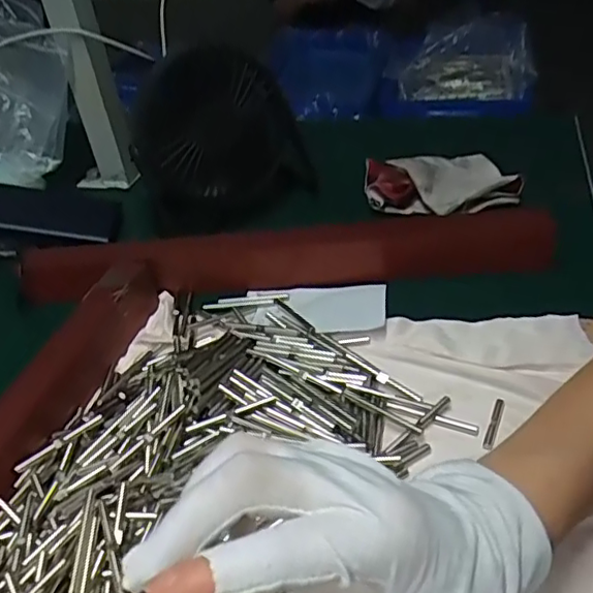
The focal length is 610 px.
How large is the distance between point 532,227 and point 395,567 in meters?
0.319

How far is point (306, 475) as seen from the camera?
0.654 ft

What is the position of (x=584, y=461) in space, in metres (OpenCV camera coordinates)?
(0.119, 0.068, 0.254)

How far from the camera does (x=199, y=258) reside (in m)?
0.471

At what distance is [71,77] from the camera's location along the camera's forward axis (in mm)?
547

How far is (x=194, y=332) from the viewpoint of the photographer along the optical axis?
0.432 meters

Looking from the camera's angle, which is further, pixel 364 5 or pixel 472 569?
pixel 364 5

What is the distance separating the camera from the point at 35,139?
584 millimetres

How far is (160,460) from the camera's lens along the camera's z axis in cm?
34.4

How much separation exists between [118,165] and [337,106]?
2.795ft

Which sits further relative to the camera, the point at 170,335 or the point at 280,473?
the point at 170,335

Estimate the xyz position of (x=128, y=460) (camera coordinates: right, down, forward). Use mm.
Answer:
(-97, 94, 355)

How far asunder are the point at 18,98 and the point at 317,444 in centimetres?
49.5

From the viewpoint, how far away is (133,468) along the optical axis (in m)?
0.350

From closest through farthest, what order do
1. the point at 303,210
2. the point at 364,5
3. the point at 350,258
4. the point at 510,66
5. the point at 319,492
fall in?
the point at 319,492 < the point at 350,258 < the point at 303,210 < the point at 510,66 < the point at 364,5

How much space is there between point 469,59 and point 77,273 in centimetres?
119.3

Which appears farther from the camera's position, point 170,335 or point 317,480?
point 170,335

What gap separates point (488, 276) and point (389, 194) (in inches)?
4.60

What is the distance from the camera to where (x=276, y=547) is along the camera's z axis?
0.588ft

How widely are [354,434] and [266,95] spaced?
1.023ft

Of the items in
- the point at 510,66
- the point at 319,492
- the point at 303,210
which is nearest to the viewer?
the point at 319,492

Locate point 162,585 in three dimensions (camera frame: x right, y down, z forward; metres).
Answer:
(-0.038, 0.082, 0.175)

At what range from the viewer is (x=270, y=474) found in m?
0.195
